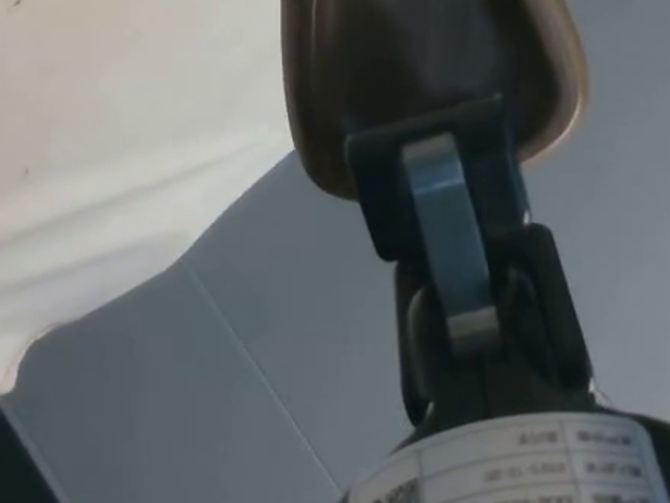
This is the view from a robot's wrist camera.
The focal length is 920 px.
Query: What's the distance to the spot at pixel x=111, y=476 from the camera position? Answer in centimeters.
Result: 129.0 centimeters.
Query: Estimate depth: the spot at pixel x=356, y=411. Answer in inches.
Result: 49.0 inches.
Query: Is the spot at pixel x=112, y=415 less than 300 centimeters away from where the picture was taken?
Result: Yes.
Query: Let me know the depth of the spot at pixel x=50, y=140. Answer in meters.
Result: 0.468 meters.
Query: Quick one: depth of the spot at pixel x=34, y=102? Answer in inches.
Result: 16.7 inches.
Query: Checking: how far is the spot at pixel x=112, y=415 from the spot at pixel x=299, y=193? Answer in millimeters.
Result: 409 millimeters.
